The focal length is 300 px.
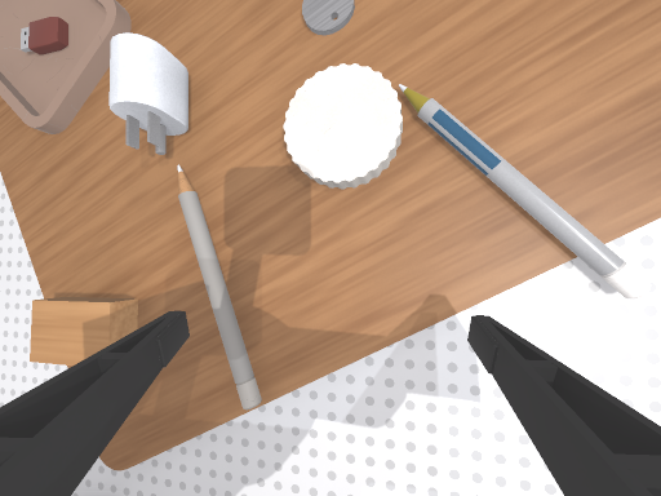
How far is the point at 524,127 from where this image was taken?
0.433 ft

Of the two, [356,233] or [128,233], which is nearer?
[356,233]

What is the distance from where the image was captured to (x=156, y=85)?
0.470 feet

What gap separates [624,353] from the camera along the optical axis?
122mm

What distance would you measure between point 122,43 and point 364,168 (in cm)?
12.5

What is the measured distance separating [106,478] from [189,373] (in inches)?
3.43

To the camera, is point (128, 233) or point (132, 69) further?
point (128, 233)

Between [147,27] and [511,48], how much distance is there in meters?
0.202

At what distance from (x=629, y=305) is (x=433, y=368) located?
0.082m

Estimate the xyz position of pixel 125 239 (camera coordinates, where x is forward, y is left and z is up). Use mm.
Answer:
(179, 121, 5)

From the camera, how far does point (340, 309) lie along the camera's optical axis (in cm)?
14.7

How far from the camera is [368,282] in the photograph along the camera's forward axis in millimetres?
145

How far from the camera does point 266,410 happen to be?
0.156 m

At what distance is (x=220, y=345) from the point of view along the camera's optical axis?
0.161m

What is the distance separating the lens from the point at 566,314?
0.127m

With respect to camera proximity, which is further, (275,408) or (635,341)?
(275,408)

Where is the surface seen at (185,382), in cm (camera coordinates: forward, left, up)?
(16.5, 7.9, -7.4)
